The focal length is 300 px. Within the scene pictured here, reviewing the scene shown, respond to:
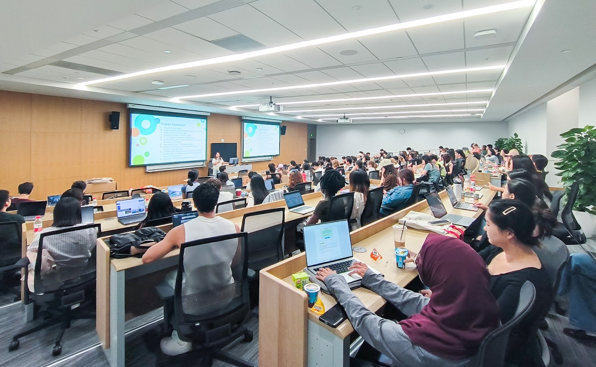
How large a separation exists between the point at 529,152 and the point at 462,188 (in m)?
8.26

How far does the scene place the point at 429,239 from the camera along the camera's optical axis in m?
1.32

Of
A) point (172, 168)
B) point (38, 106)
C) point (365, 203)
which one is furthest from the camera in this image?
point (172, 168)

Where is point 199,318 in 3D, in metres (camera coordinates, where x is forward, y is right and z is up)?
(1.99, -0.66, -0.90)

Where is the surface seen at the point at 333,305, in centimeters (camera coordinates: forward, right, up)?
(158, 19, -65)

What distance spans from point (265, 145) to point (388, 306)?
13.2 metres

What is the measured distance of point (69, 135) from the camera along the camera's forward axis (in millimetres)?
8227

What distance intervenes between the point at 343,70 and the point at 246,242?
14.3ft

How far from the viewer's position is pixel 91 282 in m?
2.67

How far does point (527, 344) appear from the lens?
149 centimetres

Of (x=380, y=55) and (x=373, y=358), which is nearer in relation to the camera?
(x=373, y=358)

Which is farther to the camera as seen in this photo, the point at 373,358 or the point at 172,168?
the point at 172,168

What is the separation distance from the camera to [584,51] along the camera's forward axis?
3861mm

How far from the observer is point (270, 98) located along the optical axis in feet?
29.5

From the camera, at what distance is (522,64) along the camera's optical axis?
452 centimetres

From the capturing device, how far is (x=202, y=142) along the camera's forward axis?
38.3 feet

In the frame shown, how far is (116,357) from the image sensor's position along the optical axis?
85.6 inches

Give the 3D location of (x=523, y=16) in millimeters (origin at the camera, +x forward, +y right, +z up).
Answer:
(3127, 2366, 1754)

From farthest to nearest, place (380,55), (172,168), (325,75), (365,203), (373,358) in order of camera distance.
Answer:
(172,168), (325,75), (380,55), (365,203), (373,358)

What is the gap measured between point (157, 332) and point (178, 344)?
1.48 ft

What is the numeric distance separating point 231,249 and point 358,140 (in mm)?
17579

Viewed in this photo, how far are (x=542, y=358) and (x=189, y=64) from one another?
5670 millimetres

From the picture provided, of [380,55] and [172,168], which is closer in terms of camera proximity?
[380,55]
